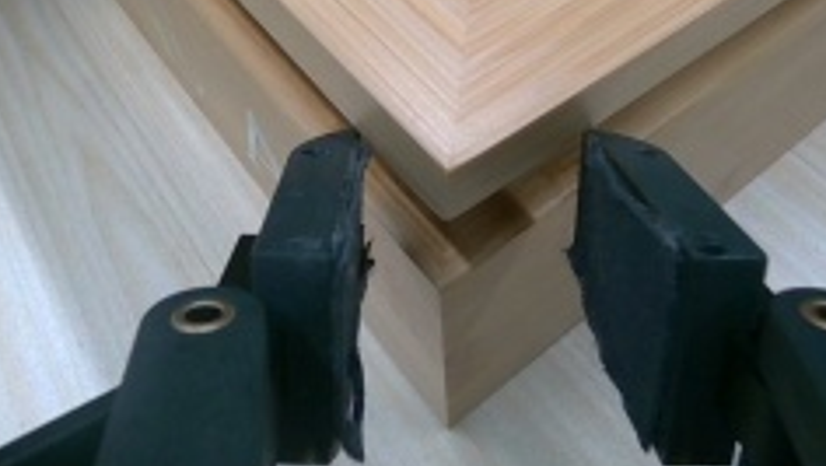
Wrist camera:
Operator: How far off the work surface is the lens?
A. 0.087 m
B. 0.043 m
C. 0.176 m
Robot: C.
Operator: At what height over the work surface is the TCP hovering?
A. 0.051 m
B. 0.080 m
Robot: B.
